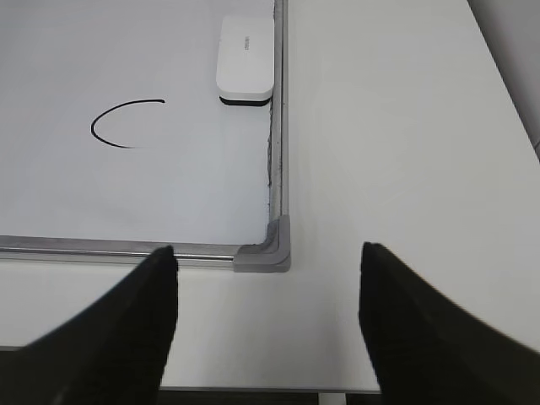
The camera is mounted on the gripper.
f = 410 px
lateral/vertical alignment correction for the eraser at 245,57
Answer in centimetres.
Left by 1.7 cm, then up by 1.4 cm

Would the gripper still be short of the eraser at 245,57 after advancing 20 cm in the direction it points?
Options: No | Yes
Yes

